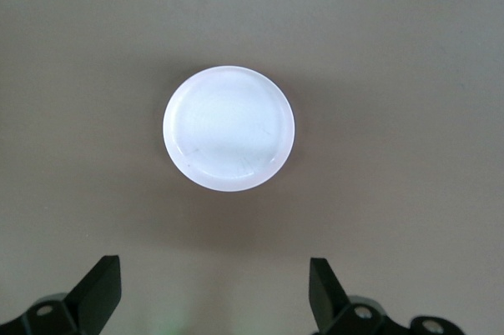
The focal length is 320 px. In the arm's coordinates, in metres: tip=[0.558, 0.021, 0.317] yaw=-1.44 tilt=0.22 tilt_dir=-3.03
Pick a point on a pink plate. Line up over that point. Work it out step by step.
Pink plate: at (229, 128)
Where the gripper would land: (229, 117)
Gap right in the picture ≈ -0.001 m
Gap up in the picture ≈ -0.017 m
Picture right, in the arm's axes = (cos(yaw), sin(yaw)) = (cos(-1.44), sin(-1.44)) = (0.130, -0.991)
Picture up, in the arm's axes = (-sin(yaw), cos(yaw)) = (0.991, 0.130)
Move = gap right · picture right + gap up · picture up = -0.001 · (0.130, -0.991) + (-0.017) · (0.991, 0.130) = (-0.017, -0.001) m
Goal = tip + move = (0.558, 0.021) + (-0.017, -0.001) = (0.541, 0.020) m
Length of the move = √((-0.017)² + (-0.001)²) = 0.017 m
Lined up already (within 0.02 m)? 0.017 < 0.02, so yes
